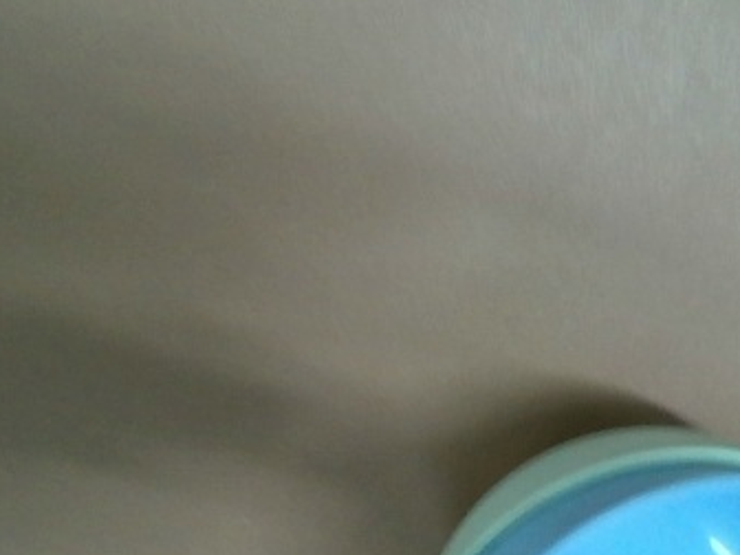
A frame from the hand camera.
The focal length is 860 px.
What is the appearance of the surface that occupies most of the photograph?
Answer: Plain, greyish-brown and smooth-looking
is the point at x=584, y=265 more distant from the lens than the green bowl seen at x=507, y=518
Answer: Yep
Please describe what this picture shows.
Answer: The picture shows a mostly empty greyish-brown surface with soft shadows, and a partly visible bowl-like item with a pale green outer edge and a blue interior in the lower right corner.
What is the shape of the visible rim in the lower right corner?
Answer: Curved, apparently circular
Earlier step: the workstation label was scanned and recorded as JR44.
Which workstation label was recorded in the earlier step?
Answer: The recorded workstation label was JR44.
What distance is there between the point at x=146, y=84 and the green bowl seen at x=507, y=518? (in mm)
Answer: Roughly 144 millimetres in a straight line.
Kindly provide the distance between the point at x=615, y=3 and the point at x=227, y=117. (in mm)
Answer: Around 107 millimetres.
